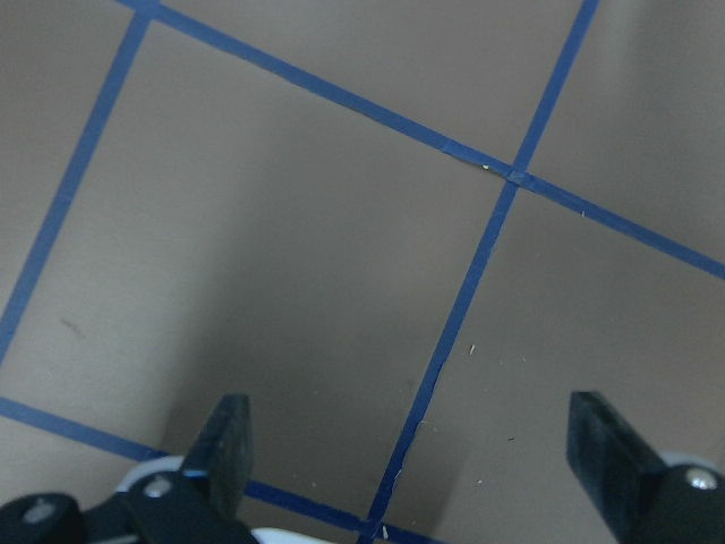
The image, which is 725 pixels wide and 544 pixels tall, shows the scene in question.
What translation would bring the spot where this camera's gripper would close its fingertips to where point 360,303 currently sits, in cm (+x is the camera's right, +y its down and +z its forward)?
(-1.8, -1.8, 16.8)

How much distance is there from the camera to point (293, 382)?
1.057 feet

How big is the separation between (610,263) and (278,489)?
0.844ft

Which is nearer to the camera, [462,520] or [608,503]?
[608,503]

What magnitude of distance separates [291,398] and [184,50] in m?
0.215

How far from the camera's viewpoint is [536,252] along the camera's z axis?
1.129ft

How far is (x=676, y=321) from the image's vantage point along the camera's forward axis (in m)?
0.361

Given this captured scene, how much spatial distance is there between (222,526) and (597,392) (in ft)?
1.066

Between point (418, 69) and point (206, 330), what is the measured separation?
205 mm

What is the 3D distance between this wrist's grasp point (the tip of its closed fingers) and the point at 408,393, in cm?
17.8

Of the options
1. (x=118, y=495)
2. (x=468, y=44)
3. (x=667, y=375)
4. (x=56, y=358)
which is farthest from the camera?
(x=667, y=375)

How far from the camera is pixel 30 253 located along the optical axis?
0.299 m

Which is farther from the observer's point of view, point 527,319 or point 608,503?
point 527,319

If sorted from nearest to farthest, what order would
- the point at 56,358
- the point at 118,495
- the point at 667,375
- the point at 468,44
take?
the point at 118,495 → the point at 56,358 → the point at 468,44 → the point at 667,375

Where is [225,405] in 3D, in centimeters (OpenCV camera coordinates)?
(-3.7, 3.5, 13.6)

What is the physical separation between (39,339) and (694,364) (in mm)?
417

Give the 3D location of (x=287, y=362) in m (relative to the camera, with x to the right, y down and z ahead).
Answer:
(-0.051, 0.056, 0.321)

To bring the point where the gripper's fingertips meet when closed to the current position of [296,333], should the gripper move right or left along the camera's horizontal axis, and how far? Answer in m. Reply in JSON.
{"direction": "left", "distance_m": 0.057}

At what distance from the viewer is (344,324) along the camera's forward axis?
32.6 centimetres

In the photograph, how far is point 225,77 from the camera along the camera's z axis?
1.027ft

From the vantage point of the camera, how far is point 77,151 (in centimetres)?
30.1

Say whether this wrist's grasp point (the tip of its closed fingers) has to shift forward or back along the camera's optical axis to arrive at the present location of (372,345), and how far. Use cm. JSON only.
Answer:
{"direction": "forward", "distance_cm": 17.0}

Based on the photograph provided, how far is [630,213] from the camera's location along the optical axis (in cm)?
35.4

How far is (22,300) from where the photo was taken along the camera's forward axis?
299 mm

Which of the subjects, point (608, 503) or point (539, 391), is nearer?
point (608, 503)

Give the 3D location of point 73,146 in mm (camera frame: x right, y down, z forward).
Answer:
(-170, -70, 301)
